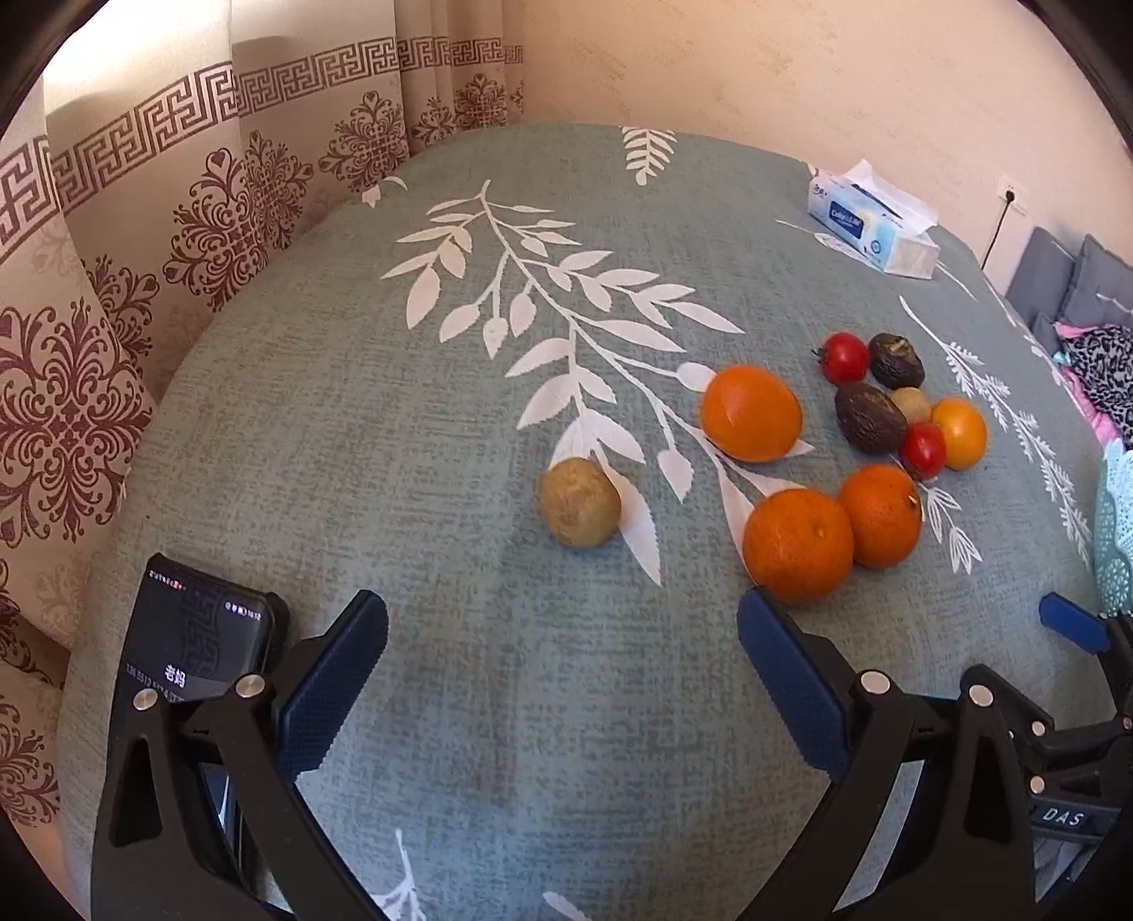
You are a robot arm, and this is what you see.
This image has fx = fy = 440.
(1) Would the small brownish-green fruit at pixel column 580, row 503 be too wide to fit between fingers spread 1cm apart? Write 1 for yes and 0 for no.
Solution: 1
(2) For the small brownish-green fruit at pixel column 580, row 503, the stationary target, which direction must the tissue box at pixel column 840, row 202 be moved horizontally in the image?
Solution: Left.
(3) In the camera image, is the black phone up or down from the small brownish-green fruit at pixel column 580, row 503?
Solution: Down.
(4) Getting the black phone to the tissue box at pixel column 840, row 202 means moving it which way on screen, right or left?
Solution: Right.
